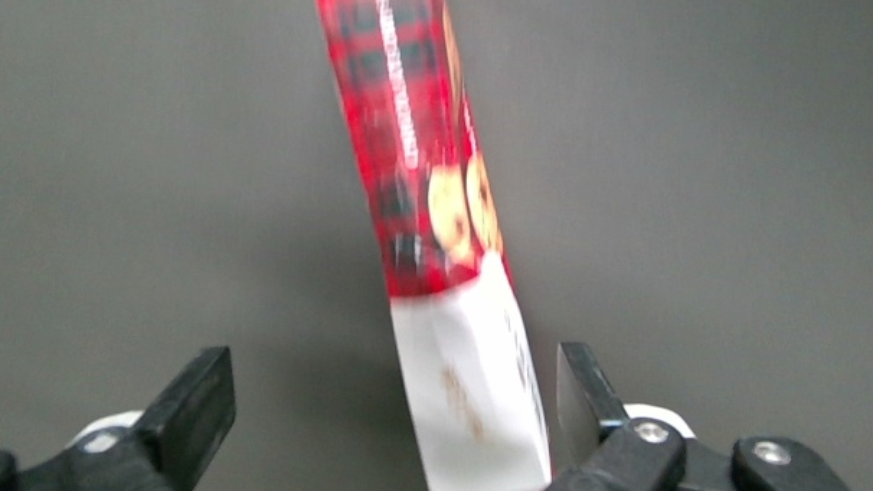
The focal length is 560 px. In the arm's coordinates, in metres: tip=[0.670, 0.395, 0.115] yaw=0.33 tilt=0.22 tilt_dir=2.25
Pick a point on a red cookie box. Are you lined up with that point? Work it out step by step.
Red cookie box: at (406, 124)
Going straight down, the gripper lands at: (402, 323)
Error right in the image ≈ 0.004 m
Error up in the image ≈ 0.066 m
Image right, in the arm's axes = (cos(yaw), sin(yaw)) = (cos(0.33), sin(0.33)) = (0.946, 0.324)
Image up, in the arm's axes = (-sin(yaw), cos(yaw)) = (-0.324, 0.946)
Move = error right × image right + error up × image up = 0.004 × (0.946, 0.324) + 0.066 × (-0.324, 0.946) = (-0.018, 0.064) m
Target = tip + move = (0.670, 0.395) + (-0.018, 0.064) = (0.652, 0.459) m
Length of the move = √((-0.018)² + 0.064²) = 0.066 m
Lined up (within 0.02 m)? 0.066 ≥ 0.02, so no
